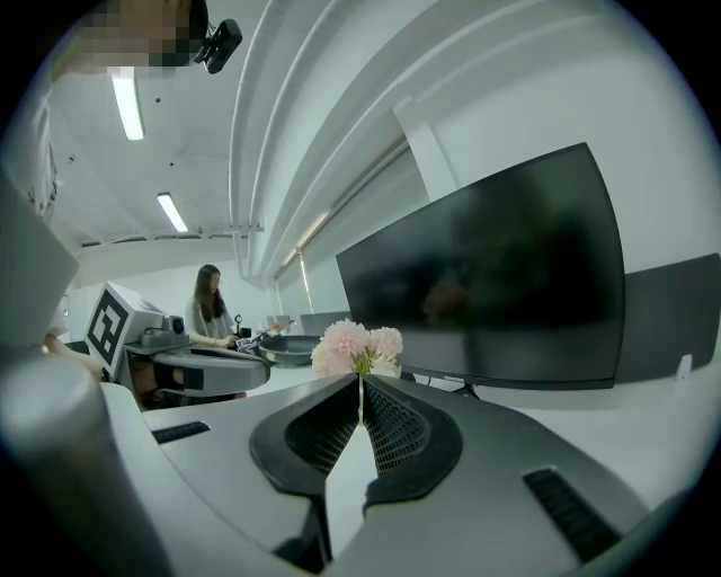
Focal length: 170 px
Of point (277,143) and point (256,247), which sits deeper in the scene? point (256,247)
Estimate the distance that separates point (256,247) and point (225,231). 811 mm
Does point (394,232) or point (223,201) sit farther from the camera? point (223,201)
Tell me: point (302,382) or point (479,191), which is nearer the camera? point (479,191)
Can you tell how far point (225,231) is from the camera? 1375 mm
